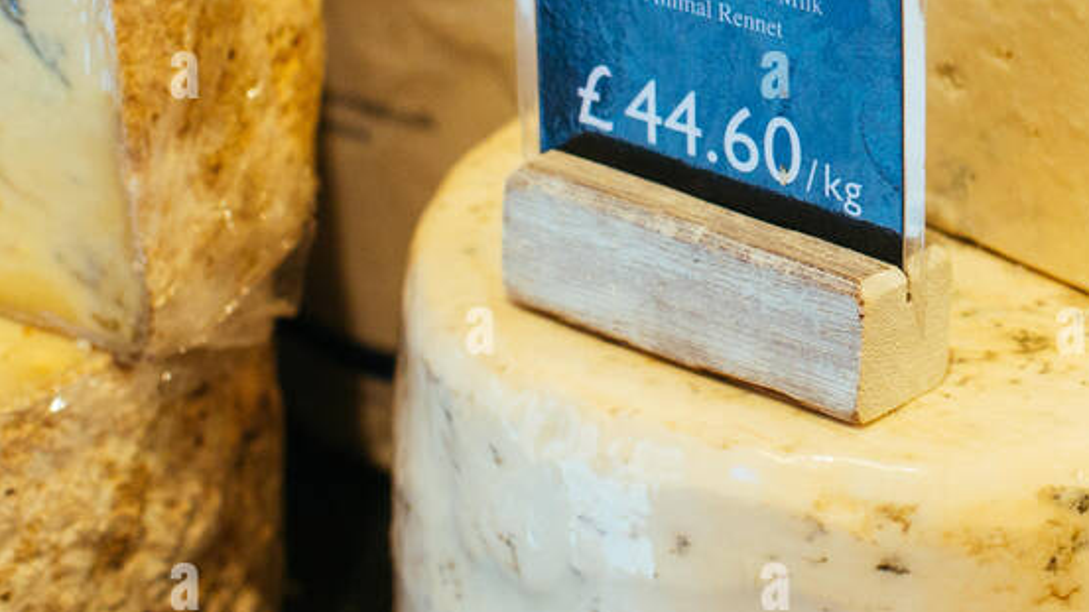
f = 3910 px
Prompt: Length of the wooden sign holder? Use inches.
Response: 3.2 inches

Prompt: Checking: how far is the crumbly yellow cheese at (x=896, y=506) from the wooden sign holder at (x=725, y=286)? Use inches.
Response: 1.9 inches

